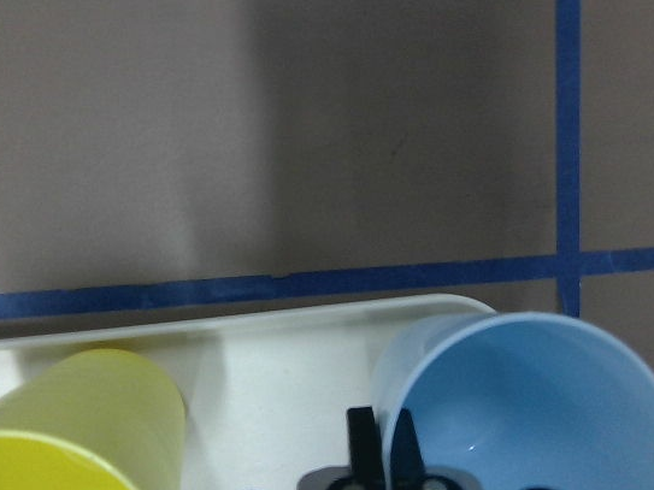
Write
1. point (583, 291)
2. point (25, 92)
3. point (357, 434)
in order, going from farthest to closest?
point (583, 291) > point (25, 92) > point (357, 434)

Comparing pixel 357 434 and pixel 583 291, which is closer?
pixel 357 434

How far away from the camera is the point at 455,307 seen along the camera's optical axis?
224 mm

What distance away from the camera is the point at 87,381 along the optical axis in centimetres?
17.5

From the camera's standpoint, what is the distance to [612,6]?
0.699ft

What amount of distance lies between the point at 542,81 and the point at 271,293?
0.444 ft

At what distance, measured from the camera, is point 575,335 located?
0.566 ft

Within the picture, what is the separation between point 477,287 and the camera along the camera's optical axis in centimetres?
22.8

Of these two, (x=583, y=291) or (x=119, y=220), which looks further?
(x=583, y=291)

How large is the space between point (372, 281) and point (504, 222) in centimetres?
5.8

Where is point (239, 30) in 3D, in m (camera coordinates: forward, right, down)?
(0.203, -0.032, -0.078)

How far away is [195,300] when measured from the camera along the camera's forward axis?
22.0 centimetres

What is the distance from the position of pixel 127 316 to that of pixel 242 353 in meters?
0.047

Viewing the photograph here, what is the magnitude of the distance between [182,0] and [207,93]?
0.109 ft

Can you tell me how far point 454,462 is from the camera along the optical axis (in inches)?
8.55

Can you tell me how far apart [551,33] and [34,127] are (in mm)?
197

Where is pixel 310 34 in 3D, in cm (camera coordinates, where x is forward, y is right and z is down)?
(20.6, -0.6, -7.8)

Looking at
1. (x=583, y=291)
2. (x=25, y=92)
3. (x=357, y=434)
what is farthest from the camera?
(x=583, y=291)

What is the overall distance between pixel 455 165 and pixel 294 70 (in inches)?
2.85

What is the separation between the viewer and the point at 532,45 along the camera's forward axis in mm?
213

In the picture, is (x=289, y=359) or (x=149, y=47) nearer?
(x=149, y=47)

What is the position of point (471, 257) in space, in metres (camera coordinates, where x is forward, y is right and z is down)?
(0.226, 0.059, 0.005)

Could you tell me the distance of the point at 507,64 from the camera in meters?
0.214
